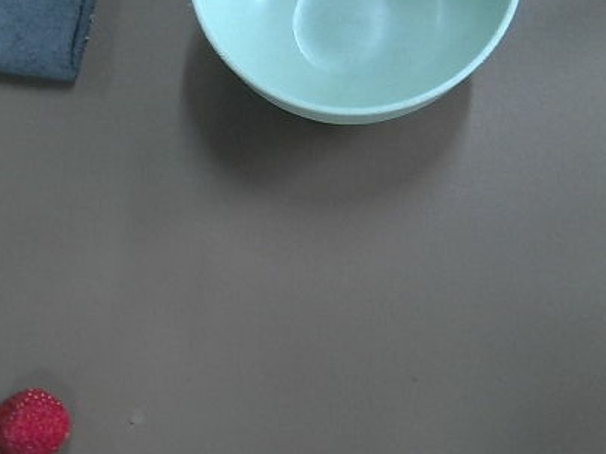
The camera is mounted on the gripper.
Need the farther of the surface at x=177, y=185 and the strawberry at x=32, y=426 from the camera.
the surface at x=177, y=185
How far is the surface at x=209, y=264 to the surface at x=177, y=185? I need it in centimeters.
about 4.1 cm
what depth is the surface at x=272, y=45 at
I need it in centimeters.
about 31.9 cm
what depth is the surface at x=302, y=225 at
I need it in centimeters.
about 31.9 cm
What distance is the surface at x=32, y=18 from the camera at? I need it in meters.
about 0.333 m
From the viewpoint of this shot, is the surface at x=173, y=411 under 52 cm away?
yes
